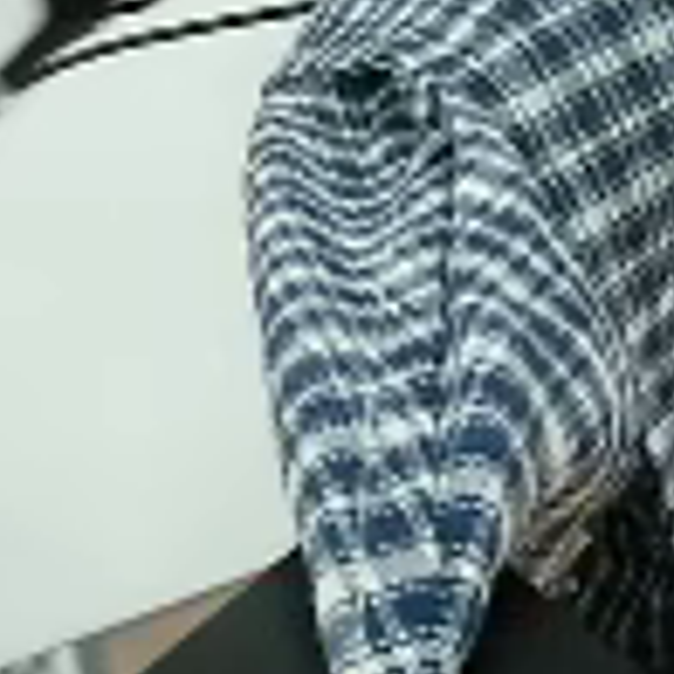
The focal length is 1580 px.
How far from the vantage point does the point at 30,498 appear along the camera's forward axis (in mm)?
1126

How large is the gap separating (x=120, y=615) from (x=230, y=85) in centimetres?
39.7

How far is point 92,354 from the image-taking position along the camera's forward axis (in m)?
1.110

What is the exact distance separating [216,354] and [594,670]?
102.9 cm

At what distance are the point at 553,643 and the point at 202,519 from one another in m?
1.062

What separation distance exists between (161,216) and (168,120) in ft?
0.219

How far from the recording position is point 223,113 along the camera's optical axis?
3.579ft

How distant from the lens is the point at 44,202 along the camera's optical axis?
1.065 metres

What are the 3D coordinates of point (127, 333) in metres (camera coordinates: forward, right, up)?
(1.114, -0.147, 0.002)

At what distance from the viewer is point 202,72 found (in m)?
1.076

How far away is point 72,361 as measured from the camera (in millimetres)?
1106

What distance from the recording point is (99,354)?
1112 mm

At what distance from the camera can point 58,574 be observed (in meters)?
1.147

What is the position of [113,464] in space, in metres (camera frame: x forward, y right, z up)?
(1.139, -0.161, -0.092)

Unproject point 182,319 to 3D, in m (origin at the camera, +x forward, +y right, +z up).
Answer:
(1.125, -0.110, 0.012)

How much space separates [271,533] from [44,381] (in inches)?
8.42

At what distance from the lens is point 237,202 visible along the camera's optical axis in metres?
1.114
